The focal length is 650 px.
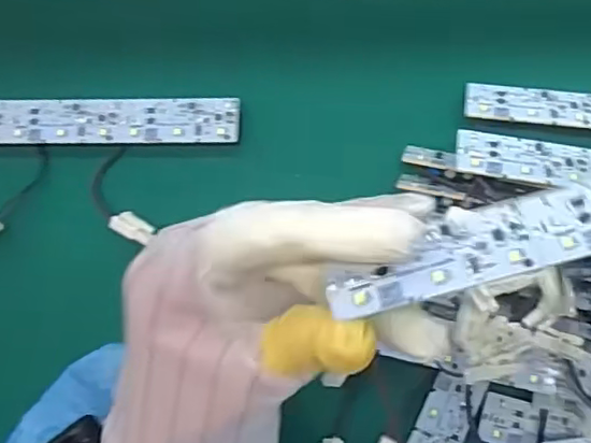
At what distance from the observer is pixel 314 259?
0.19 m

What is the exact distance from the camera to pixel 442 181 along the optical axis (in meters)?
0.33

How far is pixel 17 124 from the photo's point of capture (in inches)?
15.18

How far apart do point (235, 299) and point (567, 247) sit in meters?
0.10

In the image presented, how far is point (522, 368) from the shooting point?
294mm

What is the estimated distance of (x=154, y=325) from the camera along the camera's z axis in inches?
8.24

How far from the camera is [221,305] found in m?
0.21

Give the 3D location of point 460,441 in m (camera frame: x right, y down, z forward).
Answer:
(0.083, 0.109, 0.318)

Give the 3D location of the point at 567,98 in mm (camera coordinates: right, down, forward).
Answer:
(140, -63, 318)

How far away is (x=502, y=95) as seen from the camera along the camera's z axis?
32.5 centimetres

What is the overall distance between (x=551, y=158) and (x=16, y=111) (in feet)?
0.95

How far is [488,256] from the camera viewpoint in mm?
189

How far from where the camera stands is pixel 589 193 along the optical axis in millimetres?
194

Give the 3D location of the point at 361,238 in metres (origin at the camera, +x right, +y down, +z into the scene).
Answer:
(0.020, 0.005, 0.186)

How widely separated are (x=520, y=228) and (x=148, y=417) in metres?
0.14

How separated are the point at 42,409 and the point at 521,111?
0.873ft
